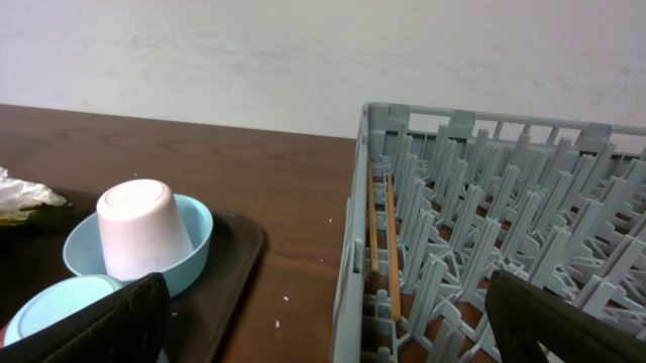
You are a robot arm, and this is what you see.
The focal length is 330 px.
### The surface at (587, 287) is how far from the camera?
approx. 21.8 cm

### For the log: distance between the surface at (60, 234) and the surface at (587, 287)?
approx. 47.9 cm

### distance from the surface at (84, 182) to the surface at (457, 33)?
approx. 58.8 cm

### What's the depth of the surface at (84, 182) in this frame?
approx. 44.1 cm

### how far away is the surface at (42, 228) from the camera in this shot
approx. 35.6 cm

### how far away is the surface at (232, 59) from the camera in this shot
approx. 57.9 cm

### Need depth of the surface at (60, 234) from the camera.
approx. 34.9 cm

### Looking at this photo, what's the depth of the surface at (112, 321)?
approx. 7.7 cm

